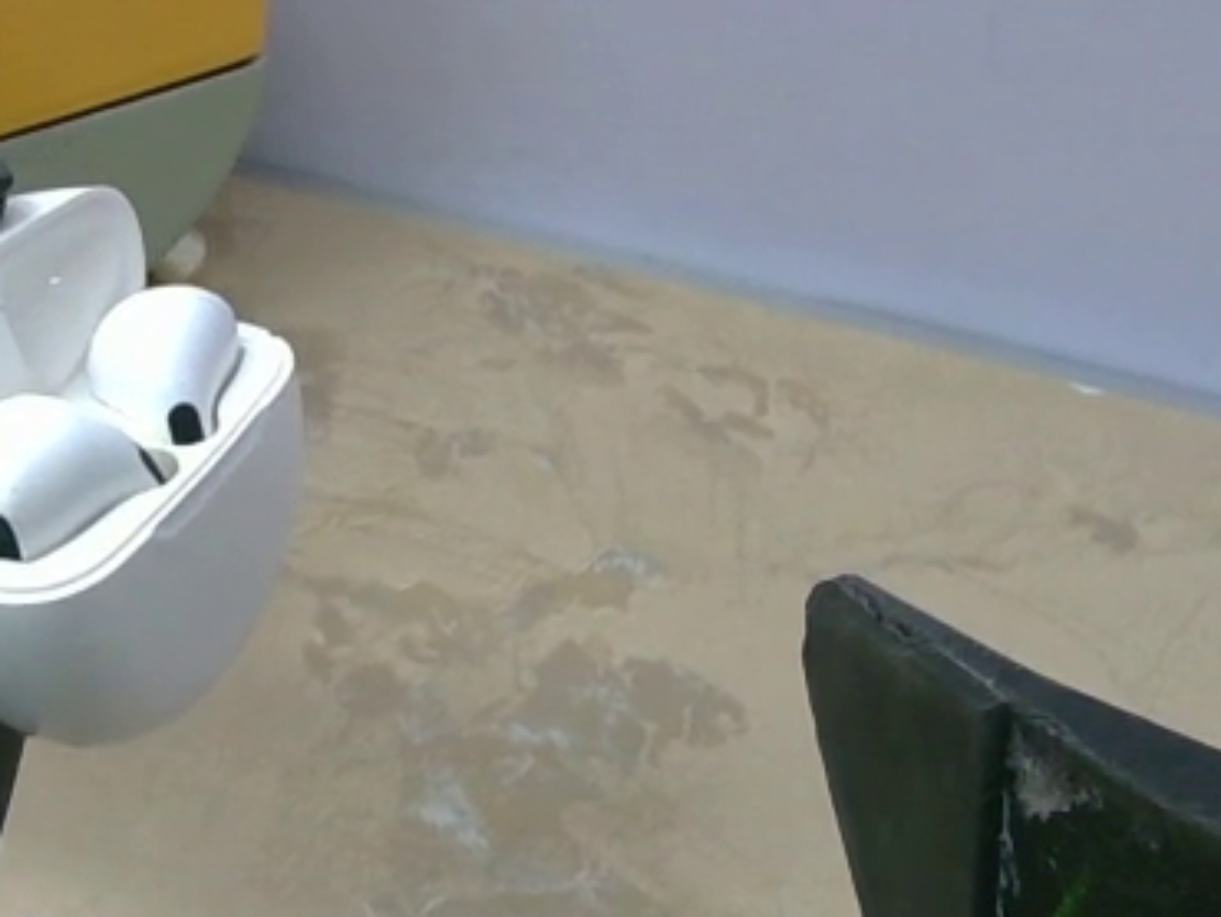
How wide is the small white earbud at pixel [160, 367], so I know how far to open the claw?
I'd say 1.4 centimeters.
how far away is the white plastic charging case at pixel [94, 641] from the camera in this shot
Its depth is about 11.3 centimeters.
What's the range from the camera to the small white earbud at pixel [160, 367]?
I'd say 12.8 centimeters.
